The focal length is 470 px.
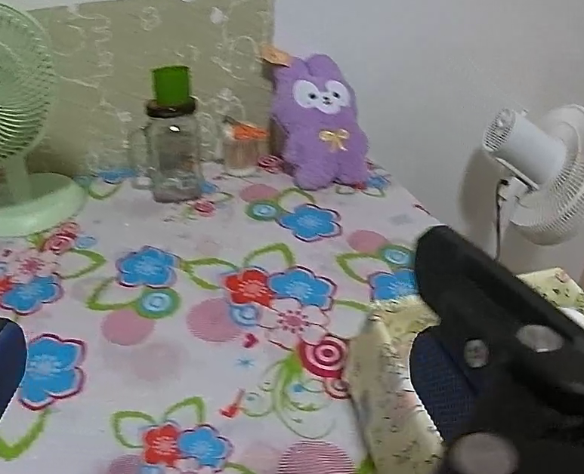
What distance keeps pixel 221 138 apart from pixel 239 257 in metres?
0.303

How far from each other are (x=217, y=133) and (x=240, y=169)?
8.5 centimetres

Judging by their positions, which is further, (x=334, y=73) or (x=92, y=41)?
(x=334, y=73)

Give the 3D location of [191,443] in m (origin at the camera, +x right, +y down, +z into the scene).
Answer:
(-0.072, 0.163, 0.333)

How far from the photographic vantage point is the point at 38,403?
34.2cm

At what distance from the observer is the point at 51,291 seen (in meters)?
0.471

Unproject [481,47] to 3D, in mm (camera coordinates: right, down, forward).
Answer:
(406, -375, 849)

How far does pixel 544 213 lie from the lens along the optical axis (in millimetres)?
808

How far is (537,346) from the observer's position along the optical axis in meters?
0.066

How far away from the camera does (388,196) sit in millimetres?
696

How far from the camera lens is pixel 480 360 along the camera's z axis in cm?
7.5

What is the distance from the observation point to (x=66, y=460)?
30.1 centimetres

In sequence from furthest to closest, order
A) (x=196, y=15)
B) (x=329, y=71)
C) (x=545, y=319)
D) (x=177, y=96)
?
(x=329, y=71) > (x=196, y=15) > (x=177, y=96) > (x=545, y=319)

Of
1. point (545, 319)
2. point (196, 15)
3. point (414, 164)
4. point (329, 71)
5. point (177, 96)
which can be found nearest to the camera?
point (545, 319)

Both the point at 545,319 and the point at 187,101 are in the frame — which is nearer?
the point at 545,319

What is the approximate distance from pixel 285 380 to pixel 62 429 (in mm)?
196

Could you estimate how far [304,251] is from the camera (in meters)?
0.567

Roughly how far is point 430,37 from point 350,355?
678 mm

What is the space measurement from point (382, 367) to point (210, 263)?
0.286m

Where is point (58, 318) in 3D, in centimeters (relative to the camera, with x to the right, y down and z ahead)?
(-23.9, 9.0, 43.6)

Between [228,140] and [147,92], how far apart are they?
0.159 meters

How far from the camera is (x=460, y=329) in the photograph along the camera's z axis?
0.272ft

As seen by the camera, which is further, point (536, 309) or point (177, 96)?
point (177, 96)
